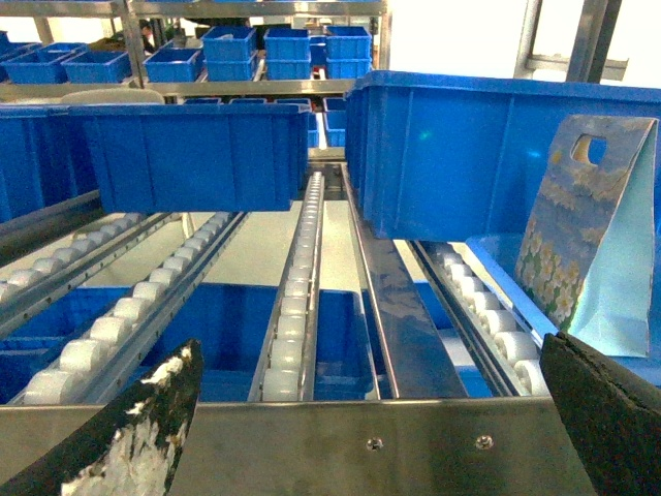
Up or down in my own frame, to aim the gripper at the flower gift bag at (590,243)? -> down
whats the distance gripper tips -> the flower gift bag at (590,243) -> 230 mm
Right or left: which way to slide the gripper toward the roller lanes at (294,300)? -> left
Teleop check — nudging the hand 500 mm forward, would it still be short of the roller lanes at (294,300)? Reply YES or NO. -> NO
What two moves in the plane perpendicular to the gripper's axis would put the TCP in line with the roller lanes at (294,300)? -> 51 mm to the left and 158 mm down
